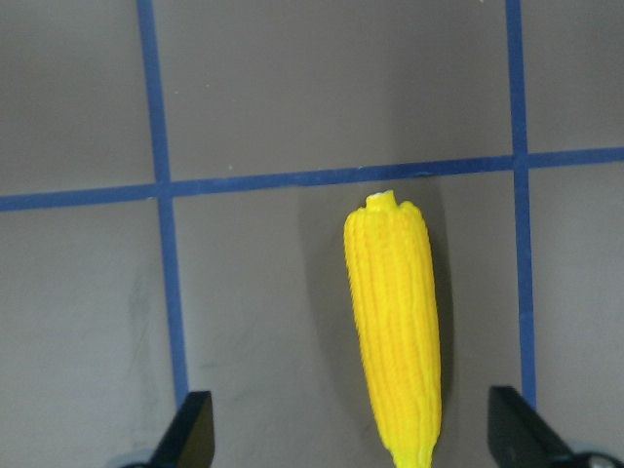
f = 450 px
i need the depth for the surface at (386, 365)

267 mm

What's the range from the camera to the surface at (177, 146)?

293 mm

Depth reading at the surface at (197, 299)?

302 mm

